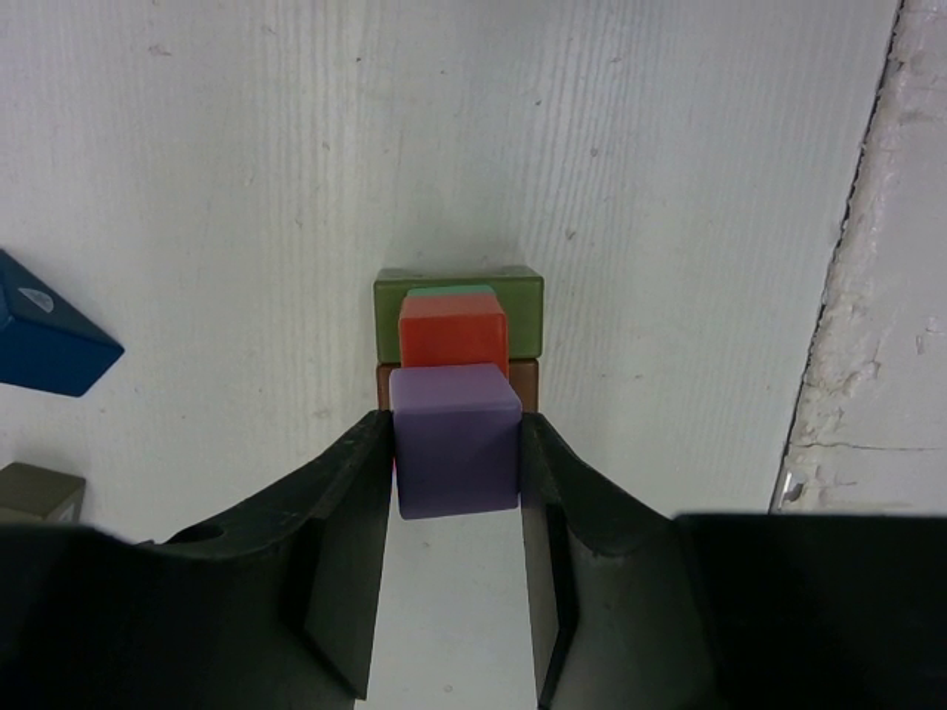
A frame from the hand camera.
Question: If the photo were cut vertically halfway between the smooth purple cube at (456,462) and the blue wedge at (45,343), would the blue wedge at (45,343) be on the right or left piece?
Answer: left

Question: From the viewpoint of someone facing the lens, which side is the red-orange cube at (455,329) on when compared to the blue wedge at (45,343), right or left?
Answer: left

